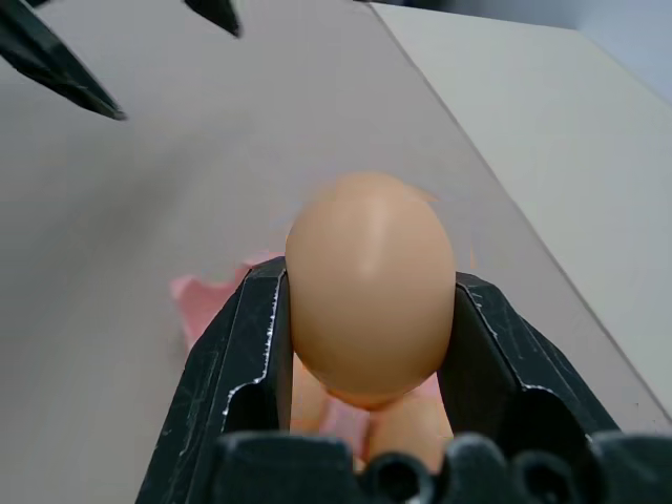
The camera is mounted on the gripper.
<question>How much distance separates the camera from point (479, 198)? A rough figure will do.</question>
<answer>14 inches from the camera.</answer>
<question>How much distance separates the camera from point (484, 337)? A rough figure will do.</question>
<answer>3 inches from the camera.</answer>
<question>How much distance separates the camera from point (51, 71)? A rough figure will do.</question>
<answer>6 inches from the camera.</answer>
<question>How much distance separates the camera from point (194, 143)? A rough figure will do.</question>
<answer>12 inches from the camera.</answer>
<question>How much distance separates the camera from point (418, 68)? A rough figure will do.</question>
<answer>19 inches from the camera.</answer>
<question>How much distance separates the camera from point (502, 183)? A rough figure will do.</question>
<answer>14 inches from the camera.</answer>
